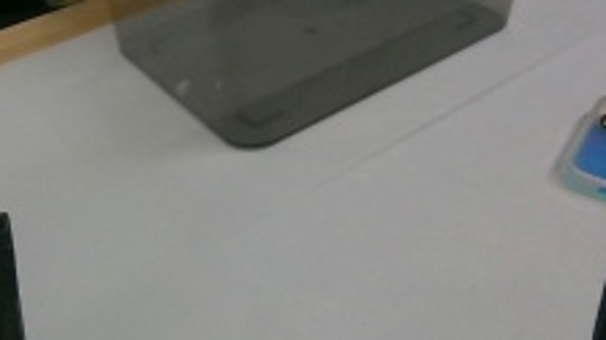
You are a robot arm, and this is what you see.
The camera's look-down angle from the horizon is 41 deg.
